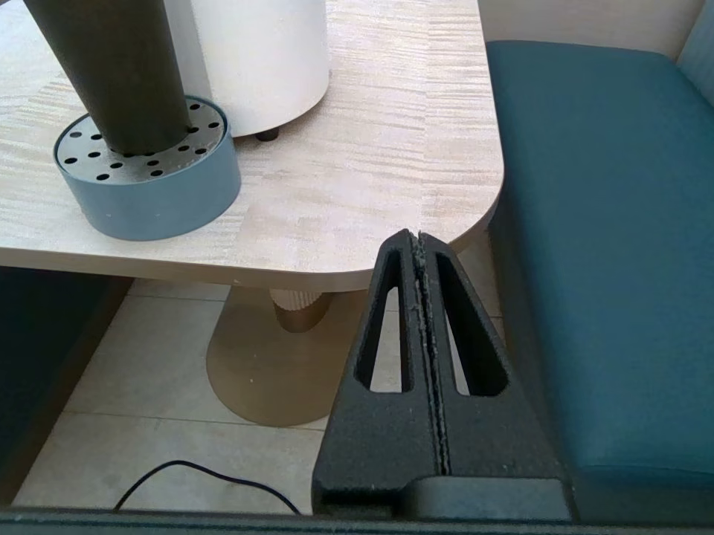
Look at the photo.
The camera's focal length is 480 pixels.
- What distance is the teal bench seat at x=635, y=245 from the camera at? In cm, please.
- Close to 75.7 cm.
- Ranking the spot at x=618, y=371 and the spot at x=220, y=131 by distance from the camera, which comes out farther?
- That would be the spot at x=618, y=371.
- Tell me how far into the scene the spot at x=478, y=223 sits, measured from the camera. In cm, please.
- 35.7 cm, roughly.
- i need the depth for the spot at x=7, y=49
In cm, please.
- Roughly 57.6 cm.
- Which sits further from the lens, the spot at x=360, y=139 or the spot at x=708, y=102?
- I'd go with the spot at x=708, y=102.
- the depth at the spot at x=247, y=70? In cm, please.
- It's 38.0 cm away.
